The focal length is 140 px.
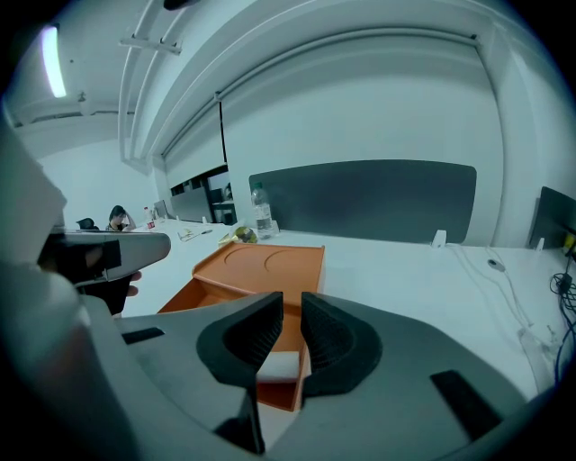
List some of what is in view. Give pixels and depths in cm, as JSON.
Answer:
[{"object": "box", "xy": [271, 266], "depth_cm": 25.0}]

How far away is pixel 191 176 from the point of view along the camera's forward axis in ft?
4.434

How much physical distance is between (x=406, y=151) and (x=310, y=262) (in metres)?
0.642

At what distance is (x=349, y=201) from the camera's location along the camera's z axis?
40.5 centimetres

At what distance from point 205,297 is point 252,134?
0.937m

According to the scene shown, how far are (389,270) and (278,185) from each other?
44.8 cm

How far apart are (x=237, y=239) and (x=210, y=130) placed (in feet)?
3.916

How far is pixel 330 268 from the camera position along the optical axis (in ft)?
1.070

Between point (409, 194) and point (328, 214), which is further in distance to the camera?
point (328, 214)

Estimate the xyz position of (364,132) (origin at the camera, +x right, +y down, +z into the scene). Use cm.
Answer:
(34.5, -42.3, 50.3)

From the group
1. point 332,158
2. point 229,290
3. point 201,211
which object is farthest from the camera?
point 201,211

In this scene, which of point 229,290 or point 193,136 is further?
point 193,136

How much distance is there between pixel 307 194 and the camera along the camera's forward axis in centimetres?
46.4

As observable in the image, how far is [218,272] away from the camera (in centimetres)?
24.3

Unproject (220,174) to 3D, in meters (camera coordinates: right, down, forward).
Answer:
(-0.727, -0.552, 1.319)

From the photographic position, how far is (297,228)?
54.1cm

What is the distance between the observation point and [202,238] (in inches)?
25.06

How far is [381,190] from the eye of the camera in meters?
0.347
